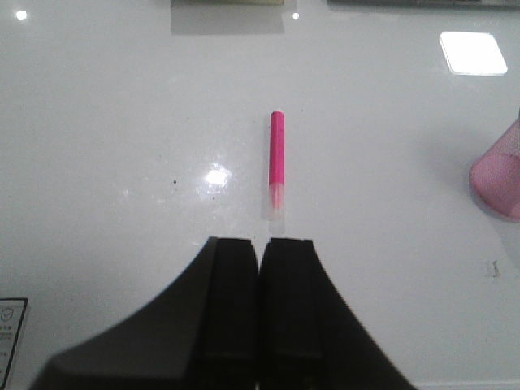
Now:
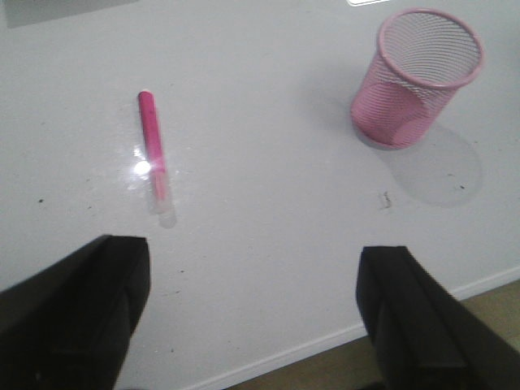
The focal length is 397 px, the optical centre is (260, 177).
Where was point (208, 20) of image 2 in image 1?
[346, 62]
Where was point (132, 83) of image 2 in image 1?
[268, 101]
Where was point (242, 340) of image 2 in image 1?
hidden
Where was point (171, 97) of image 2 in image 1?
[300, 120]
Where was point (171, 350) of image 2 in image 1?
hidden
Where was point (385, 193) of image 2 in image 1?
[493, 261]
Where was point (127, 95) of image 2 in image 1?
[261, 111]
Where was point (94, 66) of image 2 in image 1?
[240, 79]
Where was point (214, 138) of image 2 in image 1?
[332, 166]
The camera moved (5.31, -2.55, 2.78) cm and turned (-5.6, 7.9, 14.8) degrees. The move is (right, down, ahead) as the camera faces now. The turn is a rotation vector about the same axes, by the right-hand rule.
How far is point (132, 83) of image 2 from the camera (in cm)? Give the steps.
Match in image 1: (268, 101)
Lens distortion: small
Without the rotation = (268, 101) rotated by (5.6, -7.9, -14.8) degrees = (188, 67)
Shift in x = 188 - 132 = 56 px
Pixels from centre = 188 - 260 = -72 px
Depth = (focal length × move right - pixels from centre × move ahead) / shift = (397 × 5.31 - (-72) × 2.78) / 56 = (2108.07 - (-200.16)) / 56 = 2308.23 / 56 = 41.2 cm
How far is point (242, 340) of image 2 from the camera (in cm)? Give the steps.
Match in image 1: hidden, so can't triangulate
Depth by eye ≈ 31.3 cm
